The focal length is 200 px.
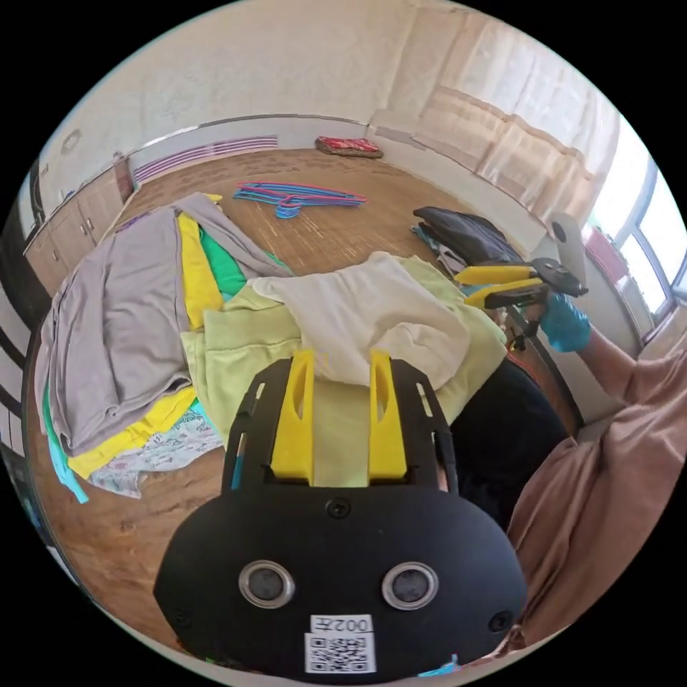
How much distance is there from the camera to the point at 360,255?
457 mm

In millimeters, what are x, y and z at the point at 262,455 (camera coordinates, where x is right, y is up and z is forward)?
(-30, -38, 64)

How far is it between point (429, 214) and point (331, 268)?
387 millimetres

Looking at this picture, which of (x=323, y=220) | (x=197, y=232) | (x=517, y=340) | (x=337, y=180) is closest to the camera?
(x=197, y=232)

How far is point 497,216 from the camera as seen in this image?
0.993 m

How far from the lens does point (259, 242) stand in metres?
0.424

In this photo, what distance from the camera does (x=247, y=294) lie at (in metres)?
0.275

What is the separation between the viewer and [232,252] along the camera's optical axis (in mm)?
356

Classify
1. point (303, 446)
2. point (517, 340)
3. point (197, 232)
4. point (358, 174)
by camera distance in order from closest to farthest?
point (303, 446) → point (197, 232) → point (358, 174) → point (517, 340)

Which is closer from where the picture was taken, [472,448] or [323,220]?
[472,448]

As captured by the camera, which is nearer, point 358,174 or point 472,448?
point 472,448

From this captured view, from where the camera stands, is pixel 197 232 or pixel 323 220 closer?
pixel 197 232

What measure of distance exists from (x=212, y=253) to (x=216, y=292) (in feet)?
0.417

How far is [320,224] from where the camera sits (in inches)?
20.16

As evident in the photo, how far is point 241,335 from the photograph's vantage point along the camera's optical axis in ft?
0.782

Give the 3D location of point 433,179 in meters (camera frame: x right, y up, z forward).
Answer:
(0.705, 1.395, 1.219)

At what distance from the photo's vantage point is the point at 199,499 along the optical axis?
530 millimetres

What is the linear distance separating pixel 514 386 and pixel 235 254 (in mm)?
573

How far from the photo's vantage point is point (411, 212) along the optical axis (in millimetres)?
720

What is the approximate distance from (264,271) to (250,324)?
0.146 m

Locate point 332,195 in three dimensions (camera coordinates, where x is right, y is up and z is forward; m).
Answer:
(-0.053, 0.555, 0.604)

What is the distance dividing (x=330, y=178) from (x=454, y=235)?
2.410 ft

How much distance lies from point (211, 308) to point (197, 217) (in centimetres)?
26.0
